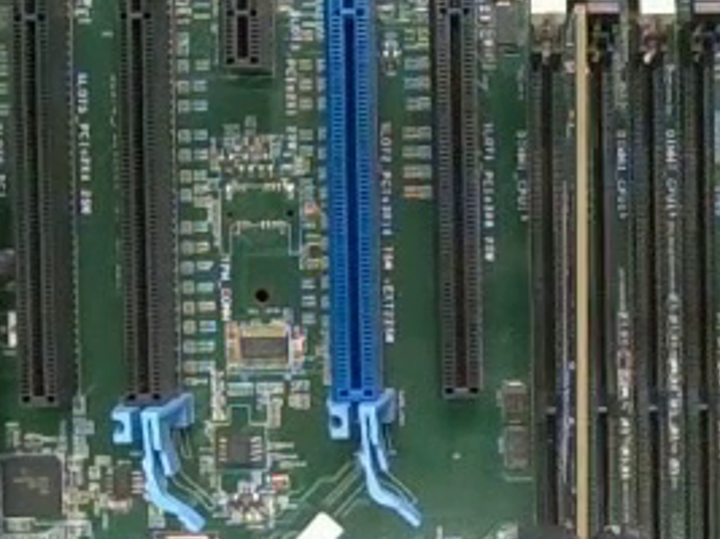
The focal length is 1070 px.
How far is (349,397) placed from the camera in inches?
8.24

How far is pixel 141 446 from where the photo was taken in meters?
0.23

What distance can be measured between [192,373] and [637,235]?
0.308 feet

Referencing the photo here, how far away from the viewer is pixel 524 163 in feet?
0.70

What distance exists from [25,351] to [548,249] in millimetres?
104

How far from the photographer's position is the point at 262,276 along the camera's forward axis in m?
0.22

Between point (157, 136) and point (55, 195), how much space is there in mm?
23

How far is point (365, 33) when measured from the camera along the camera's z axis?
20.6cm

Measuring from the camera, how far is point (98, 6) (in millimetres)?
221

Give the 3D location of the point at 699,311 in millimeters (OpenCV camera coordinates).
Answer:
(68, 9, 208)

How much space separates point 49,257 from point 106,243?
0.01 metres

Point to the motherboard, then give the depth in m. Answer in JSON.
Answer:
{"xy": [292, 222], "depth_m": 0.219}

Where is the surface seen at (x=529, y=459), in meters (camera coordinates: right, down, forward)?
(0.035, 0.039, 0.217)

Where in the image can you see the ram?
(586, 276)

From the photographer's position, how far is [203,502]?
225 millimetres

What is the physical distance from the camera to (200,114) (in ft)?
0.72
